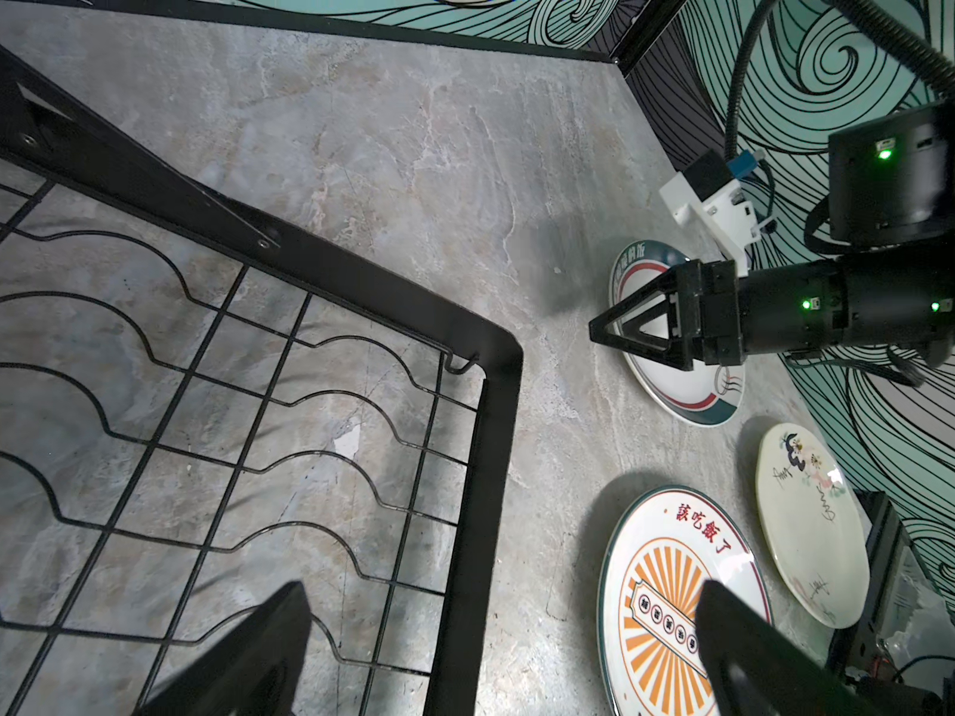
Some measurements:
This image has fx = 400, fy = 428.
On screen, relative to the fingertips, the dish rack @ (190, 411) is higher.
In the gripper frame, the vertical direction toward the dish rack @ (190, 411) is down.
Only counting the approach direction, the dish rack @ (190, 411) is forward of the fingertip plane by 11.3 cm.
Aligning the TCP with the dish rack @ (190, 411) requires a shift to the left.
